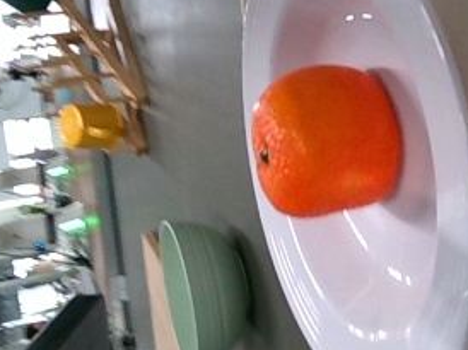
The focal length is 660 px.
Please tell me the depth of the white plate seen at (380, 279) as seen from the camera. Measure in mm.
332mm
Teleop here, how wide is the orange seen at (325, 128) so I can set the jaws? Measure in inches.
2.5in
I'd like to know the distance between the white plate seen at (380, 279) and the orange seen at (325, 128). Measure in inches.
4.0in
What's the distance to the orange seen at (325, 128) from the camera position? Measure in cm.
27.4cm
